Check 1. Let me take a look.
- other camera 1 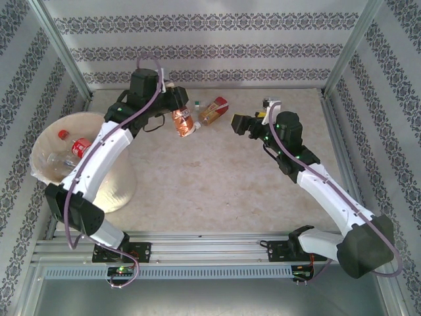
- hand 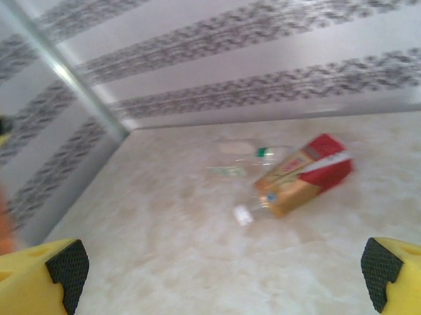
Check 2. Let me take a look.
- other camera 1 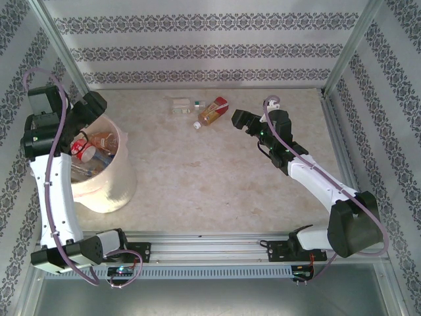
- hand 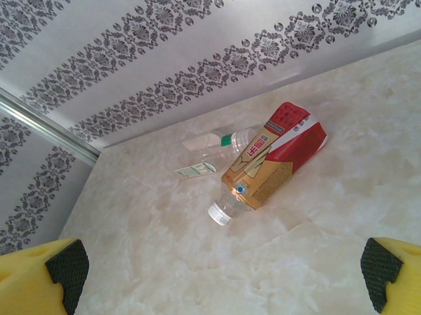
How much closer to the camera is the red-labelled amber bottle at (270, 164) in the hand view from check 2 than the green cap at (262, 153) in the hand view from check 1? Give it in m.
0.14 m.
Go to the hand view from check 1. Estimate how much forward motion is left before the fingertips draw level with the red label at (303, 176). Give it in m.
0.26 m.
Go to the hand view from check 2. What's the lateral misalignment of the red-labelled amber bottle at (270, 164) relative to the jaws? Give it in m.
Right by 0.06 m.
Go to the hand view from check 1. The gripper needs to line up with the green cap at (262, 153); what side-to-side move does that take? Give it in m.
Right by 0.07 m.
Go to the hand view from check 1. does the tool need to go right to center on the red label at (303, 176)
Yep.
